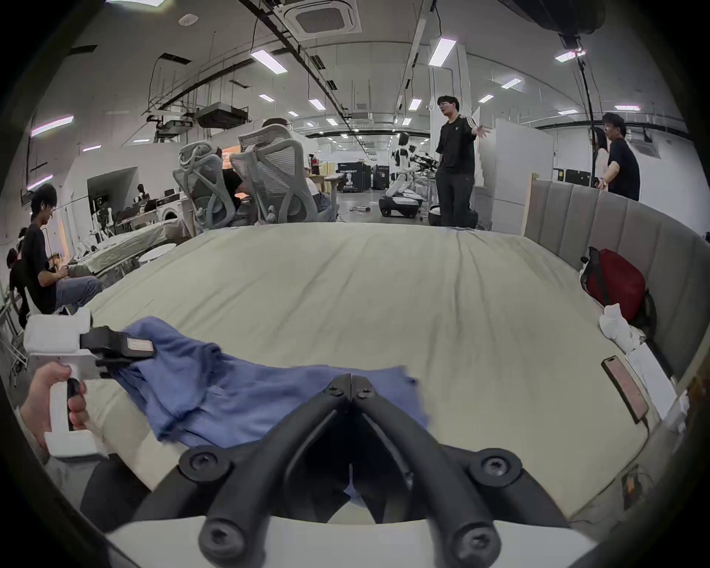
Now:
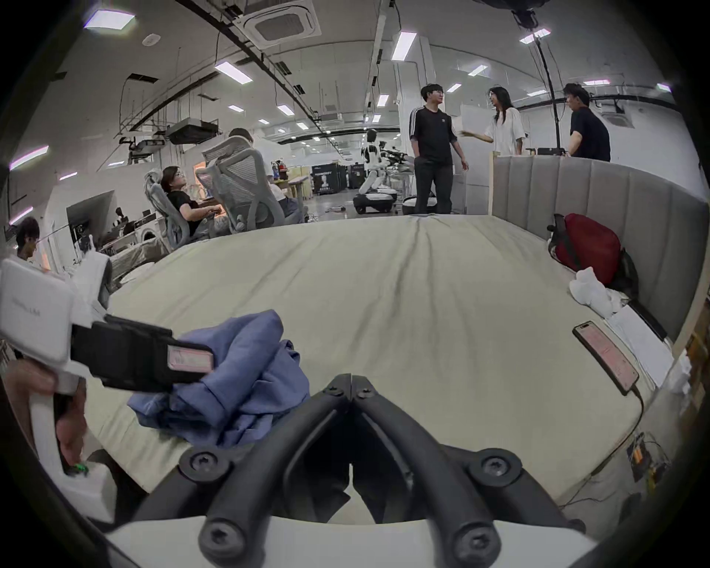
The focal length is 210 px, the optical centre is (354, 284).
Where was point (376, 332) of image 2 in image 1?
[446, 351]
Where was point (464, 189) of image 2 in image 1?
[491, 203]
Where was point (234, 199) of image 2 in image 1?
[266, 189]
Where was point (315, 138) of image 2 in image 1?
[343, 135]
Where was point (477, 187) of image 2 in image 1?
[506, 203]
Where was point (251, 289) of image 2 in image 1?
[300, 290]
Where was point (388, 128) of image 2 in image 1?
[417, 132]
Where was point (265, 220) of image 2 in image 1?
[297, 213]
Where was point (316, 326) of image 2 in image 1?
[385, 340]
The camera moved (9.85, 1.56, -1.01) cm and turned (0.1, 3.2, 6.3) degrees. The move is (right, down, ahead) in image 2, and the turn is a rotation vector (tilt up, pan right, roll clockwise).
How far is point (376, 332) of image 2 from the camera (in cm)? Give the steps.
In image 1: (446, 351)
Lens distortion: too large to triangulate
Depth by eye ≈ 30.1 cm
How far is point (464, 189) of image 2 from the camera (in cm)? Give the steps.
In image 1: (491, 203)
Lens distortion: too large to triangulate
Depth by eye ≈ 260.4 cm
